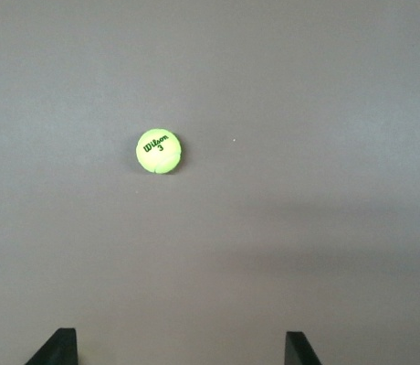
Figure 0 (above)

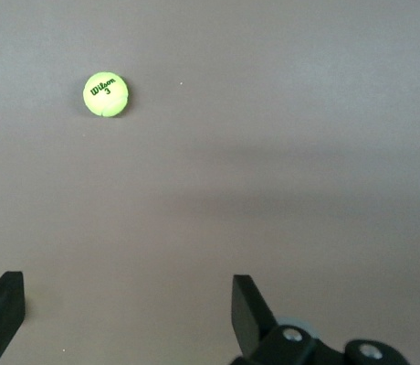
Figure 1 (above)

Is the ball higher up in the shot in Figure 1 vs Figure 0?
Yes.
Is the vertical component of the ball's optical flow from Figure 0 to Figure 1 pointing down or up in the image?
Up.
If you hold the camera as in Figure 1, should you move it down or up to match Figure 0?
Up.
